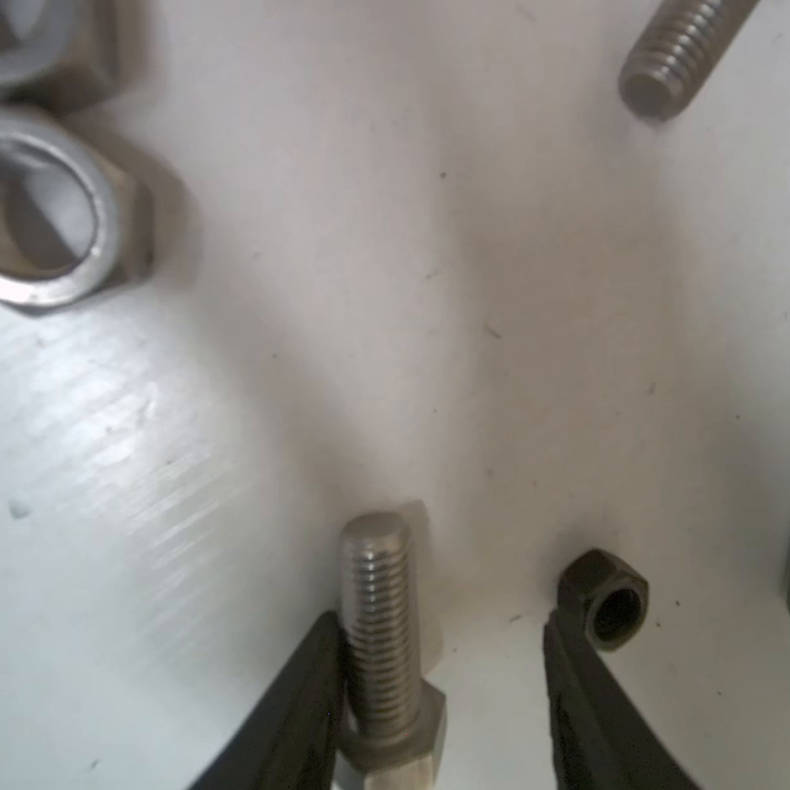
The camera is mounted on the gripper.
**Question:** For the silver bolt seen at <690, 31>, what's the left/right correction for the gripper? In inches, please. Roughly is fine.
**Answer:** 2 in to the right

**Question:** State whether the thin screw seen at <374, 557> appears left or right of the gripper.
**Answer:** left

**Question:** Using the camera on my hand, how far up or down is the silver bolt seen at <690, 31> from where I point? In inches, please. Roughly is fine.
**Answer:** 4 in up

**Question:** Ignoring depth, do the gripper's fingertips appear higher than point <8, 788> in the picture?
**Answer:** yes

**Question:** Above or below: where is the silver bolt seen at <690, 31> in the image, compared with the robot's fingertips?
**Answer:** above

